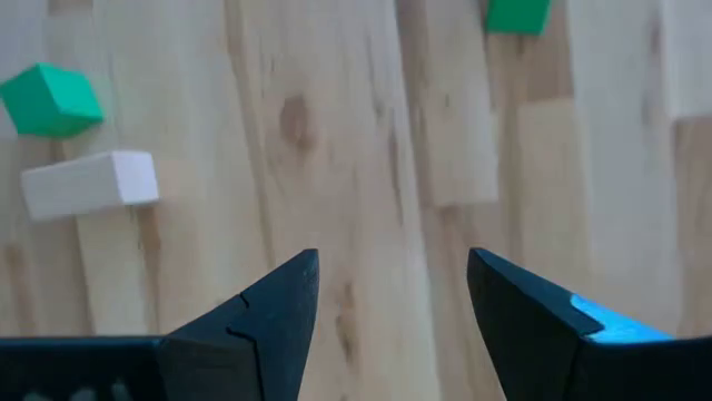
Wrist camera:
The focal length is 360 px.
- Give the two-axis move, ignoring depth, that centers the gripper on the long green block at [48, 96]. (in millimeters) Format: JSON Positive means left and down.
- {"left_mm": 182, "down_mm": -41}
- What lateral correction lines the TCP up with the plain light wooden block at [95, 183]? (in millimeters) Format: JSON Positive means left.
- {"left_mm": 157}
- From the tips of the fingers, how far forward along the approach axis is the plain light wooden block at [95, 183]? (in millimeters) Format: JSON
- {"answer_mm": 90}
- Suppose you drive the end effector forward by 60 millimeters. Would you still come up short of the long green block at [48, 96]? Format: JSON
- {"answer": true}
